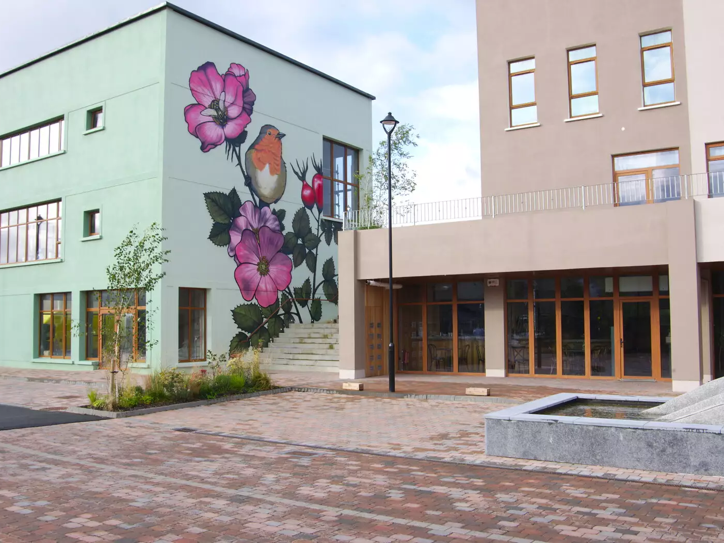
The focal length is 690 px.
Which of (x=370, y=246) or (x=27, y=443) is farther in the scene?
(x=370, y=246)

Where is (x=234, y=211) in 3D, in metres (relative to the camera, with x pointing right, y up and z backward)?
(-4.90, 2.31, -26.40)

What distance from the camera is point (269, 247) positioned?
27963 mm

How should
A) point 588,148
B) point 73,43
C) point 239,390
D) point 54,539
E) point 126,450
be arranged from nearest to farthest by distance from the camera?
point 54,539
point 126,450
point 239,390
point 588,148
point 73,43

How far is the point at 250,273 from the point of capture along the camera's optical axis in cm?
2703

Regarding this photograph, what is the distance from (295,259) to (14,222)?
1264cm

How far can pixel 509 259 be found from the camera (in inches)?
753

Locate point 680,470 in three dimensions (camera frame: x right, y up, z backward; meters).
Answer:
(3.71, -2.31, -7.96)

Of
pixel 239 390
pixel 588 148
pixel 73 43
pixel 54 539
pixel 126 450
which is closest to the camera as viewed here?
pixel 54 539

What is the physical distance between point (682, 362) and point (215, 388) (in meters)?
11.3

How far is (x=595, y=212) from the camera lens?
17999mm

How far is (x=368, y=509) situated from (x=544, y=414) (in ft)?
12.9

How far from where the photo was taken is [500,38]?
21.9m

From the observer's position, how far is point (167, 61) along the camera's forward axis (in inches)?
951

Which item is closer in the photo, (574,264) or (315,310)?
(574,264)

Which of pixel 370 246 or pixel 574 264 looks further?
pixel 370 246

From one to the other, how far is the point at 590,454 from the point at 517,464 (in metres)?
0.90

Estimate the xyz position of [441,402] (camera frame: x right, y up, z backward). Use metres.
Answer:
(1.82, -3.02, -15.75)

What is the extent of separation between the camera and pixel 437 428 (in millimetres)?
11879

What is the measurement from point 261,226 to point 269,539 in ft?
73.8

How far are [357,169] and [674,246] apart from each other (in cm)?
1847

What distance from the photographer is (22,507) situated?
6.83 meters

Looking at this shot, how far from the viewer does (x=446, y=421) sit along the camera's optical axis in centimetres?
1272
